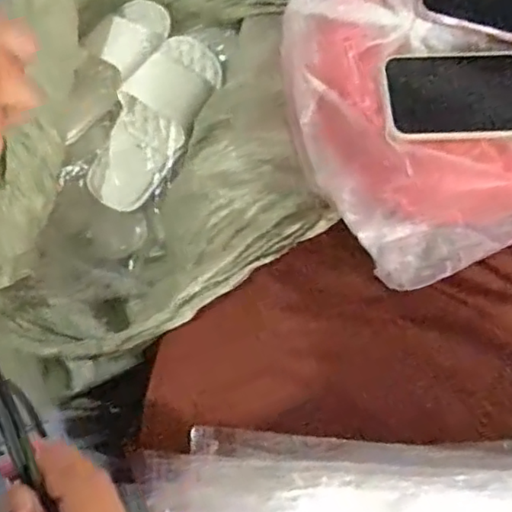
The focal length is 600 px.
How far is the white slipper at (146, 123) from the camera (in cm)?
77.1
